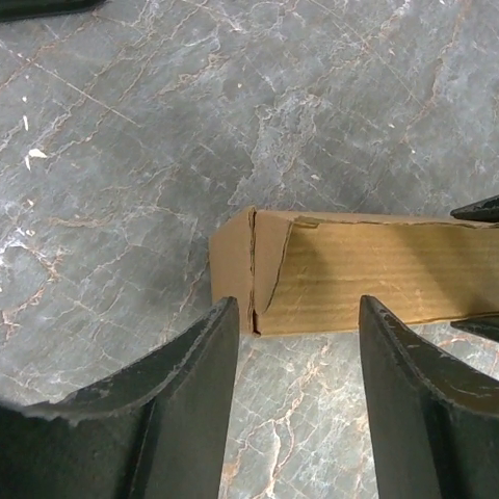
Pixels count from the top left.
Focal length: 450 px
**How much further along its pointing direction must the tool tip go to reach the level of the box located at column 297, row 262? Roughly is fine.**
1 inch

